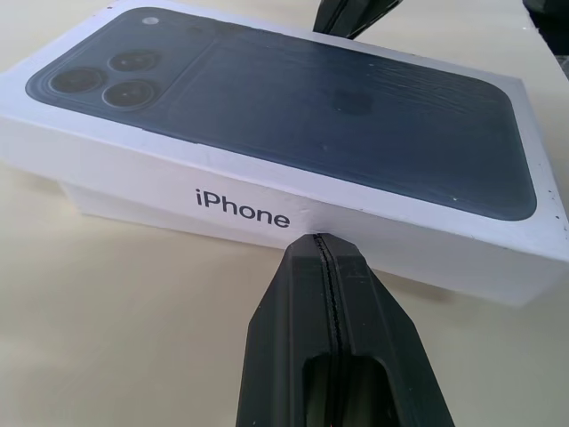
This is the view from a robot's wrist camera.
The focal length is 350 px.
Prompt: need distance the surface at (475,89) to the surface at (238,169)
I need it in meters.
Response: 0.103 m

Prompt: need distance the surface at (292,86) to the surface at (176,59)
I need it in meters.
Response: 0.043 m

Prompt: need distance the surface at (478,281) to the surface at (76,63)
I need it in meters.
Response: 0.144 m

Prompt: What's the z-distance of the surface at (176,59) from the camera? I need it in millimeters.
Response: 124 mm

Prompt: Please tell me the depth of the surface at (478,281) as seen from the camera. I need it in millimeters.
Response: 98 mm

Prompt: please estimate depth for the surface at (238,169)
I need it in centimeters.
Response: 9.1 cm

